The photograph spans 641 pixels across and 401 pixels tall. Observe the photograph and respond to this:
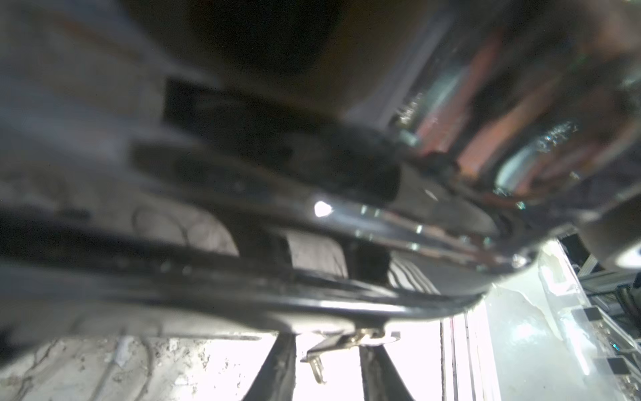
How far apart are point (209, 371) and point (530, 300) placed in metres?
0.571

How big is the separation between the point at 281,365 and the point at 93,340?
0.442 feet

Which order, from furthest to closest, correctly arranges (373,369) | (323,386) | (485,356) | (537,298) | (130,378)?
1. (537,298)
2. (485,356)
3. (323,386)
4. (130,378)
5. (373,369)

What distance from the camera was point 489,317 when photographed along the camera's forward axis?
0.344 m

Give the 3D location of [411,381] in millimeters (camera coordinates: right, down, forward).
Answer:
(88, 164, 221)

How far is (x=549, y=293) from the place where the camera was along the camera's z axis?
1.658 ft

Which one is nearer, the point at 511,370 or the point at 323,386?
the point at 323,386

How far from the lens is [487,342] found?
12.31 inches

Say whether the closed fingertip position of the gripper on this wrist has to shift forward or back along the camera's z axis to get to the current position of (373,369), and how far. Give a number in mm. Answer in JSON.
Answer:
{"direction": "back", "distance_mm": 26}

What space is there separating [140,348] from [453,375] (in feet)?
0.982

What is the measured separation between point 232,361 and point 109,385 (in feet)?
0.213

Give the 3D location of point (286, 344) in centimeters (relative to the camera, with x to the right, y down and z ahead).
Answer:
(-1.2, 4.6, 7.8)

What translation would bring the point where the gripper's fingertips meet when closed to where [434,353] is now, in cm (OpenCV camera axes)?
(12.6, 10.8, 15.7)

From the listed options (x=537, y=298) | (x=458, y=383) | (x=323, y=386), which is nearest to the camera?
(x=323, y=386)

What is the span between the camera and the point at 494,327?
338 millimetres

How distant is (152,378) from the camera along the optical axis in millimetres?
132

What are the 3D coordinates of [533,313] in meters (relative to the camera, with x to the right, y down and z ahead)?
(0.398, 0.194, 0.422)

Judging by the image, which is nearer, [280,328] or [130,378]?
[280,328]

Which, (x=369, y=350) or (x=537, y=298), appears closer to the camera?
(x=369, y=350)

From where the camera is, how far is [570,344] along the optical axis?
43.8cm

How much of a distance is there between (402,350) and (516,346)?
25.0 centimetres

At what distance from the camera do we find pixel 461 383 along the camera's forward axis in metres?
0.252

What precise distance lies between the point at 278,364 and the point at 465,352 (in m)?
0.312

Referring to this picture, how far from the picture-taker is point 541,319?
42.7 centimetres

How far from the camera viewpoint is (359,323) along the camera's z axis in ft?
0.268

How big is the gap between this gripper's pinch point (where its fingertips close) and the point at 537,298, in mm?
588

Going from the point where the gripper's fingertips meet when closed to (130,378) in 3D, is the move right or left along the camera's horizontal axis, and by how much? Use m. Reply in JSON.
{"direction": "left", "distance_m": 0.110}
